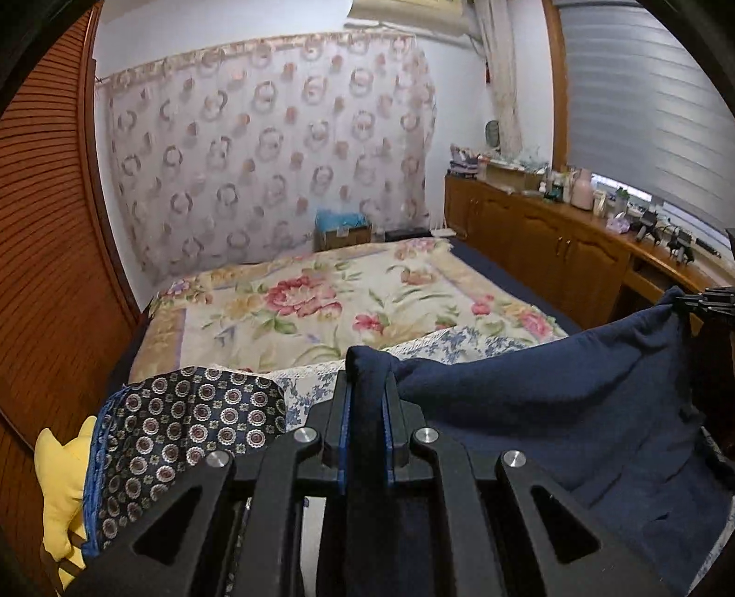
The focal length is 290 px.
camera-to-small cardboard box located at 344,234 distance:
6 ft
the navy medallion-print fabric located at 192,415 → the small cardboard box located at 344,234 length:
5 ft
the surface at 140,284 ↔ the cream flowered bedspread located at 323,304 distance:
5 ft
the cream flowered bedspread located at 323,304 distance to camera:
3 ft
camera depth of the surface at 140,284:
5 ft
